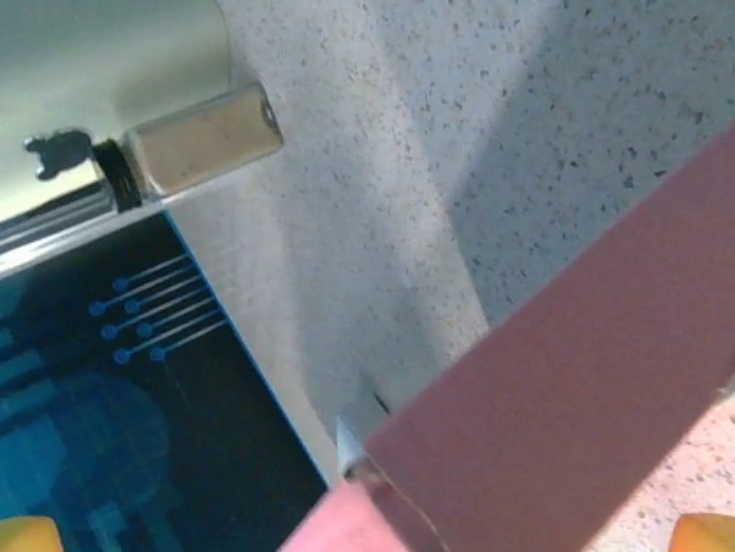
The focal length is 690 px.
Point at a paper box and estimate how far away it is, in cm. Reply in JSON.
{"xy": [479, 493], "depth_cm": 8.2}
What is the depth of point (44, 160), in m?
0.419
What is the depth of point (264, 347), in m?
0.727
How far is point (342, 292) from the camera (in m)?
0.453
